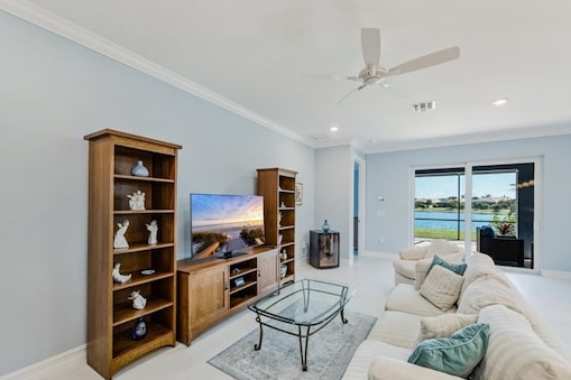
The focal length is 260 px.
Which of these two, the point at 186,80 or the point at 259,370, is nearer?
the point at 259,370

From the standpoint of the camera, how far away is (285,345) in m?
2.34

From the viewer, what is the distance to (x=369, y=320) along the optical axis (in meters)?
2.83

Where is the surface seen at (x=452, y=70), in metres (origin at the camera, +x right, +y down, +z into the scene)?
(1.73, -1.23, 2.75)

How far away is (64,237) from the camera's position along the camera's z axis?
2.12m

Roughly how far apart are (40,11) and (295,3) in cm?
189

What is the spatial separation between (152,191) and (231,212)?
37.4 inches

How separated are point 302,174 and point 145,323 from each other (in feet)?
12.9

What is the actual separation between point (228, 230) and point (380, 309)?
83.2 inches

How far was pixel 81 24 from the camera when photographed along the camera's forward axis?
220 cm

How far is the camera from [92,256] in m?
2.17

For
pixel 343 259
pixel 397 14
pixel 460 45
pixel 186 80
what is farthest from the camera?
pixel 343 259

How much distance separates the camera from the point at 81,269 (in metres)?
2.20

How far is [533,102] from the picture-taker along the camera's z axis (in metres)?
3.55

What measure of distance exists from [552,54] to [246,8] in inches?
109

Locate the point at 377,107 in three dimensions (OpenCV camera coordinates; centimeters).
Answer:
(133, -118, 383)

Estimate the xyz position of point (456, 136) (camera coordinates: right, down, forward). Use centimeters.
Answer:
(349, -107, 535)

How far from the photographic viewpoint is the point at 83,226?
223 centimetres

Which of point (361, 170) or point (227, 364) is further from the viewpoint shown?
point (361, 170)

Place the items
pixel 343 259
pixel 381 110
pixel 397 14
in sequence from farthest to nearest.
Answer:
1. pixel 343 259
2. pixel 381 110
3. pixel 397 14

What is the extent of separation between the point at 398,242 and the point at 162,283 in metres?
5.14

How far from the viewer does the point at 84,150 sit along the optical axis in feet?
7.46

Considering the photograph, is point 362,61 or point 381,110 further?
point 381,110
